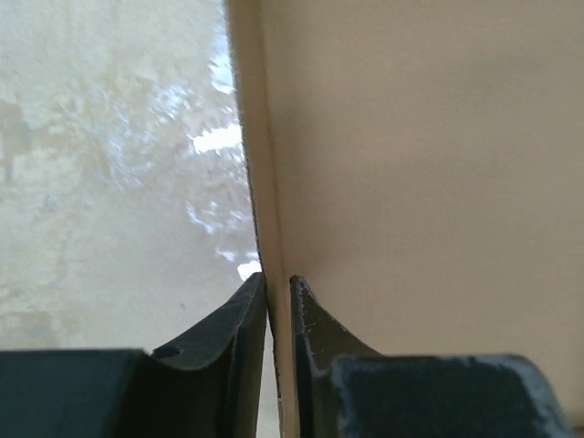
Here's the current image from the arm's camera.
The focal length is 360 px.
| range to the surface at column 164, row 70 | 176 mm |
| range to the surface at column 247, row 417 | 91 mm |
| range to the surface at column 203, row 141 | 184 mm |
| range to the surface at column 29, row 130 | 193 mm |
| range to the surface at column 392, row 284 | 183 mm |
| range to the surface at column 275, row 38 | 159 mm |
